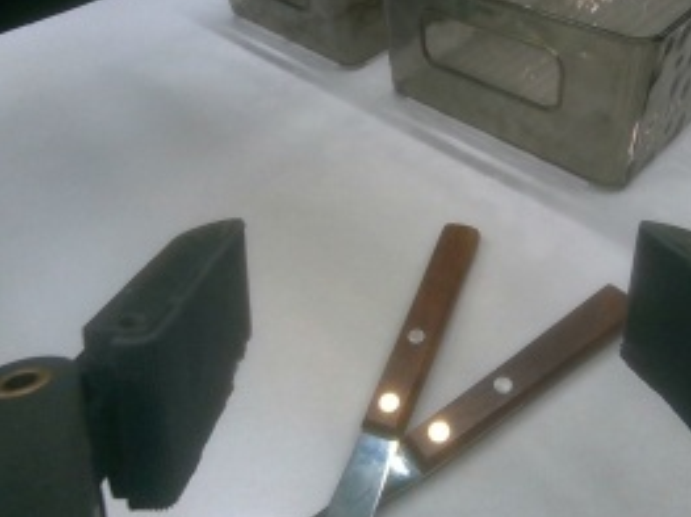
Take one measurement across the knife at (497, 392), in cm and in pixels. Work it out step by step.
Physical span ≈ 1.3 cm
Edges: (486, 377), (511, 411)
Span in the image = √((511 - 486)² + (411 - 377)²) = 42 px
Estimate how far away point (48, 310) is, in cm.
24.8
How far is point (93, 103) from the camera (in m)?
0.373
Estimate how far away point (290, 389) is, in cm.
20.8
